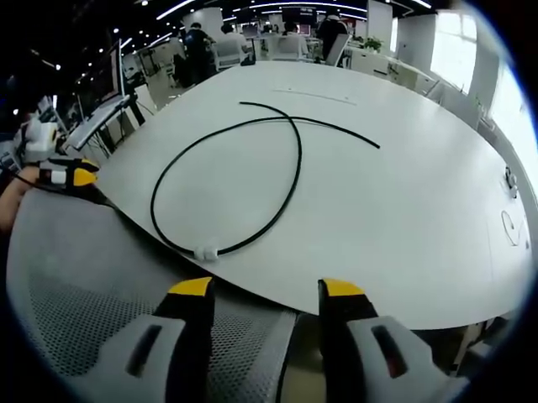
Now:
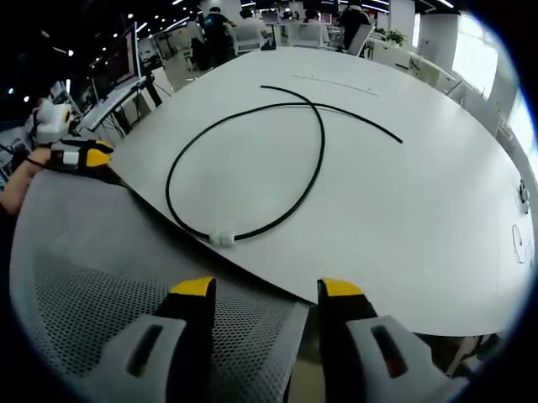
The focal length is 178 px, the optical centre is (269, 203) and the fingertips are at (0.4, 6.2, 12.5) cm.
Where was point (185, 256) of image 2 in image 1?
[171, 273]
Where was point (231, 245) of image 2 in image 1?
[214, 260]
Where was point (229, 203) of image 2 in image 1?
[211, 219]
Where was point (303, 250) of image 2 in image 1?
[285, 260]
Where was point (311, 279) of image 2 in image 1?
[298, 287]
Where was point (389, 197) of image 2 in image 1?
[370, 202]
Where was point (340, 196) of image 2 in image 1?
[319, 205]
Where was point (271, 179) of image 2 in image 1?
[250, 193]
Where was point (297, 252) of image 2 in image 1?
[280, 262]
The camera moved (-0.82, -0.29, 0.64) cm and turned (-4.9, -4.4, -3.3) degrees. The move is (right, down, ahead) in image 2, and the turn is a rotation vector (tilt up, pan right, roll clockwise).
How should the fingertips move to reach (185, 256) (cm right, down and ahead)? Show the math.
In image 1: (171, 273)
Lens distortion: too large to triangulate
Estimated depth ≈ 22.9 cm
Right of the camera ≈ -12.2 cm
Down from the camera ≈ 7.7 cm
From the fingertips = (right, down, depth) - fingertips = (-12.2, 7.7, 22.9) - (0.4, 6.2, 12.5) = (-12.6, 1.5, 10.4) cm
Is that point where the fingertips would close? no
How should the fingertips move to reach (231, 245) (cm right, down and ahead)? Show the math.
In image 1: (214, 260)
Lens distortion: small
With the camera's turn undone = (214, 260) rotated by (4.9, 4.4, 3.3) degrees = (227, 240)
Parallax in y = 240 - 245 = -5 px, too small to triangulate
Estimated depth ≈ 22.5 cm
Right of the camera ≈ -5.0 cm
Down from the camera ≈ 5.6 cm
From the fingertips = (right, down, depth) - fingertips = (-5.0, 5.6, 22.5) - (0.4, 6.2, 12.5) = (-5.4, -0.6, 10.0) cm
Is that point where the fingertips would close? no
